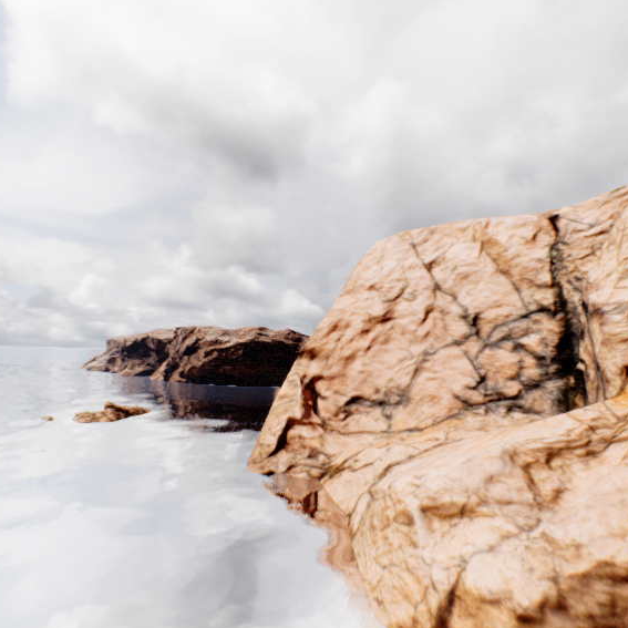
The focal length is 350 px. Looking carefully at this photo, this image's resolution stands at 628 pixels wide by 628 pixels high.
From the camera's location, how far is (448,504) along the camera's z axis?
52.3ft

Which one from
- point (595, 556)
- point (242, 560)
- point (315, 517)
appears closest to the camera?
point (595, 556)

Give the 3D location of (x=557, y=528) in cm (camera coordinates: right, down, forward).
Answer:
(880, 779, 1281)

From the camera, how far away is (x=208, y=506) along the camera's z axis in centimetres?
2396

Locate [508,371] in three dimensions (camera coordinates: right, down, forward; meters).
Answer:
(17.87, 5.36, 32.87)

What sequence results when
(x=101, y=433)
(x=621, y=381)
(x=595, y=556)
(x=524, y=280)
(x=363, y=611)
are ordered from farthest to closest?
(x=101, y=433)
(x=524, y=280)
(x=621, y=381)
(x=363, y=611)
(x=595, y=556)

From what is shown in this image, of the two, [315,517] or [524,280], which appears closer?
[315,517]

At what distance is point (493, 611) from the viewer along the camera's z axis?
11838 mm

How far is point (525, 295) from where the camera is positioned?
3454 centimetres

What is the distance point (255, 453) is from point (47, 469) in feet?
58.3

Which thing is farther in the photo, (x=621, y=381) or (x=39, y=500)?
(x=39, y=500)

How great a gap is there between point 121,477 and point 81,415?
24878 millimetres

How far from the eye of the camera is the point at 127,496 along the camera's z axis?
82.0 feet

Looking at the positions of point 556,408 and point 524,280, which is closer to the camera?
point 556,408

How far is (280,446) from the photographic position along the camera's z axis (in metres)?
32.1

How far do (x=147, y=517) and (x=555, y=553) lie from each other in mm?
22003

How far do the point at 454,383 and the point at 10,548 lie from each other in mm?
34313

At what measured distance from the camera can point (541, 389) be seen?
30.9 meters

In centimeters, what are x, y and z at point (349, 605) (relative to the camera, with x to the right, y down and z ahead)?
(157, 1295, 1537)

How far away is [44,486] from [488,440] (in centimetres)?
3139

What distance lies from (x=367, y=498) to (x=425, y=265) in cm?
3007

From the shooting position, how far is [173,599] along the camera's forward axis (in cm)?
1517

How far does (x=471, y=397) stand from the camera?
3289 centimetres
